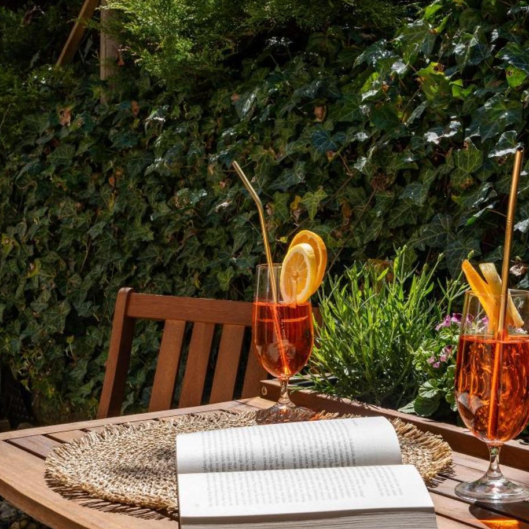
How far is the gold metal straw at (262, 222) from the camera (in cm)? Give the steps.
Edge pixels: (234, 160), (277, 299)
Actual span ≈ 24.6 cm
Apparent span = √((277 - 234)² + (299 - 160)²) = 145 px
Focal length ≈ 1010 px
Depth = focal length · actual span / apparent span = 1010 · 24.6 / 145 = 171.4 cm
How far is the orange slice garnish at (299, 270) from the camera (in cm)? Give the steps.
Edge pixels: (314, 236), (289, 304)
Actual span ≈ 12.3 cm
Apparent span = √((314 - 289)² + (304 - 236)²) = 72 px
Depth = focal length · actual span / apparent span = 1010 · 12.3 / 72 = 172.5 cm
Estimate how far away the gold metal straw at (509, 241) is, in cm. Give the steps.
Edge pixels: (518, 148), (499, 334)
Actual span ≈ 23.8 cm
Apparent span = √((518 - 499)² + (334 - 148)²) = 187 px
Depth = focal length · actual span / apparent span = 1010 · 23.8 / 187 = 128.5 cm
